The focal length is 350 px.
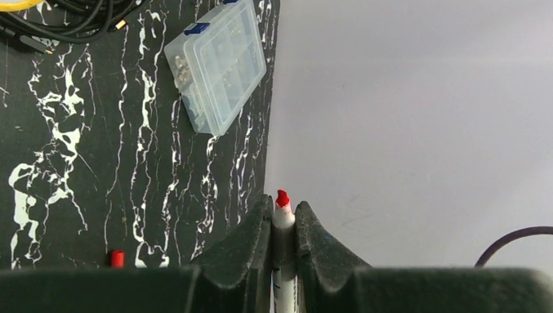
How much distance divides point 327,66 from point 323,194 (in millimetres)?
287

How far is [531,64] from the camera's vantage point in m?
0.664

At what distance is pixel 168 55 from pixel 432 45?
557 millimetres

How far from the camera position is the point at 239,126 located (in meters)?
0.649

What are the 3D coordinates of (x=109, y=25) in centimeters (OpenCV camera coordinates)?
(-16.0, -12.6, 34.6)

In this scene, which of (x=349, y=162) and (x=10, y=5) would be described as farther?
(x=349, y=162)

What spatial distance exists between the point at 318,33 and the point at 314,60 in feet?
0.212

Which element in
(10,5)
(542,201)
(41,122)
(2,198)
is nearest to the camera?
(10,5)

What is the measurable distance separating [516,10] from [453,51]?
0.138 meters

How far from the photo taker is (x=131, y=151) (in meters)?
0.393

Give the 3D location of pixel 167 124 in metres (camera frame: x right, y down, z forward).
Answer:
(-0.136, -0.040, 0.447)

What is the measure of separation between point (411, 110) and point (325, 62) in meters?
0.219

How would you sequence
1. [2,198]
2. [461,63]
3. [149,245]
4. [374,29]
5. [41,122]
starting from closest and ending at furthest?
[2,198] < [41,122] < [149,245] < [461,63] < [374,29]

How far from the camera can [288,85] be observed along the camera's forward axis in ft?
2.707

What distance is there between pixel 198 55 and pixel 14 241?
0.866 feet

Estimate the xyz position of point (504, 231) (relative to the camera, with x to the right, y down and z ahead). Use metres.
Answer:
(0.436, 0.144, 0.651)

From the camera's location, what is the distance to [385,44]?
30.04 inches

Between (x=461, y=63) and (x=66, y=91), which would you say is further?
(x=461, y=63)

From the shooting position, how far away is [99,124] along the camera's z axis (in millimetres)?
348

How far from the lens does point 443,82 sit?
71.7cm

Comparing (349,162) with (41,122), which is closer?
(41,122)

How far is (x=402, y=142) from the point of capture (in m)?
0.731

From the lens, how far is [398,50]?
0.754 meters
